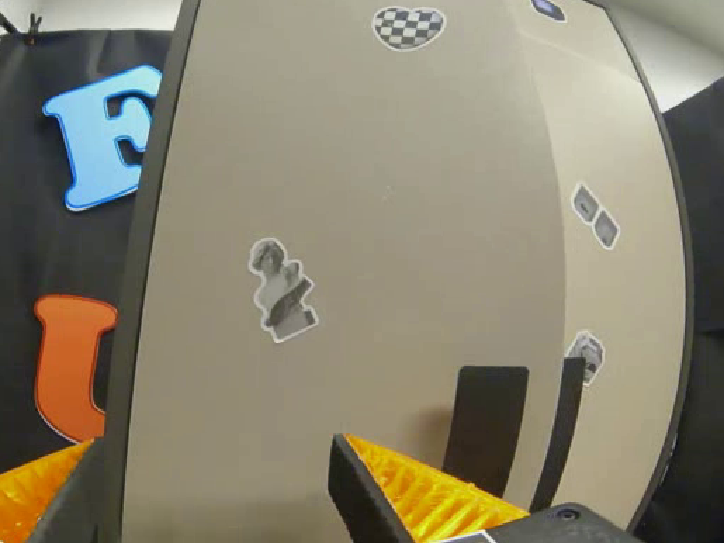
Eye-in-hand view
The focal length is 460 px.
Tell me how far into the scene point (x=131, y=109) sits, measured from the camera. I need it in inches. Roughly 23.4 in.
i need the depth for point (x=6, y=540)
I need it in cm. Roughly 5.7 cm.
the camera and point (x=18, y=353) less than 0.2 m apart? No.
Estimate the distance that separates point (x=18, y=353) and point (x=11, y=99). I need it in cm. Roughly 47.4 cm.
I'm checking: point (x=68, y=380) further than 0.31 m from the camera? Yes.
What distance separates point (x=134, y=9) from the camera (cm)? Roughly 110.1 cm.
